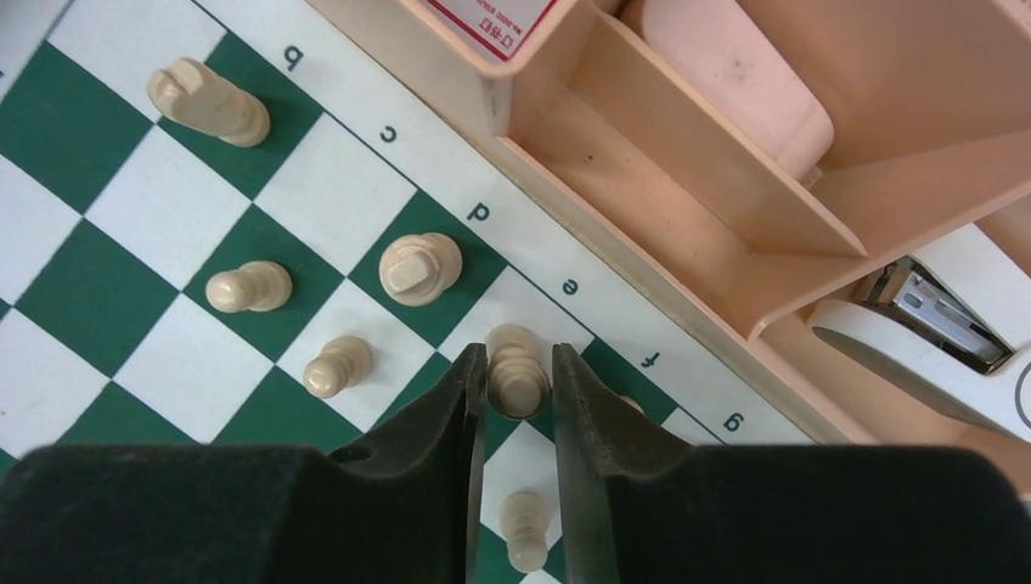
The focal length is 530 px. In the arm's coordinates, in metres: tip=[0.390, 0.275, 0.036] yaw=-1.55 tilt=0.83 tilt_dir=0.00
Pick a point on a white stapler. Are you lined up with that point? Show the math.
White stapler: at (933, 327)
Where the gripper would land if lowered straight down: (519, 354)
Error right in the picture ≈ 0.102 m
Error up in the picture ≈ 0.009 m
Picture right, in the arm's axes = (cos(yaw), sin(yaw)) = (cos(-1.55), sin(-1.55)) = (0.021, -1.000)
Picture up, in the arm's axes = (-sin(yaw), cos(yaw)) = (1.000, 0.021)
Move = error right · picture right + error up · picture up = 0.102 · (0.021, -1.000) + 0.009 · (1.000, 0.021) = (0.011, -0.102) m
Goal = tip + move = (0.390, 0.275) + (0.011, -0.102) = (0.401, 0.173) m
Length of the move = √(0.011² + (-0.102)²) = 0.103 m
Lined up (within 0.02 m)? 0.103 ≥ 0.02, so no
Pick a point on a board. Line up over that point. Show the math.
Board: at (141, 206)
Where the gripper would land if lowered straight down: (519, 354)
Error right in the picture ≈ -0.117 m
Error up in the picture ≈ 0.043 m
Picture right, in the arm's axes = (cos(yaw), sin(yaw)) = (cos(-1.55), sin(-1.55)) = (0.021, -1.000)
Picture up, in the arm's axes = (-sin(yaw), cos(yaw)) = (1.000, 0.021)
Move = error right · picture right + error up · picture up = -0.117 · (0.021, -1.000) + 0.043 · (1.000, 0.021) = (0.041, 0.118) m
Goal = tip + move = (0.390, 0.275) + (0.041, 0.118) = (0.431, 0.393) m
Length of the move = √(0.041² + 0.118²) = 0.125 m
Lined up already (within 0.02 m)? 0.125 ≥ 0.02, so no
